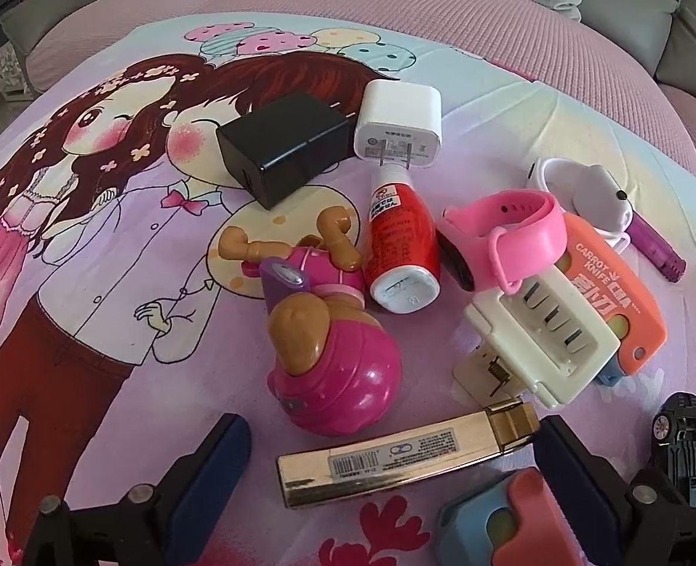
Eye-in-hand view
Depth estimate for the surface at column 590, row 460, please.
=> 70 millimeters
Depth estimate for the surface at column 437, row 87, please.
=> 217 millimeters
Depth estimate for the surface at column 154, row 91, please.
=> 206 millimeters
Depth estimate for the surface at column 414, row 91, please.
=> 171 millimeters
Depth estimate for the surface at column 496, row 294, please.
=> 115 millimeters
Depth estimate for the surface at column 489, row 486, please.
=> 91 millimeters
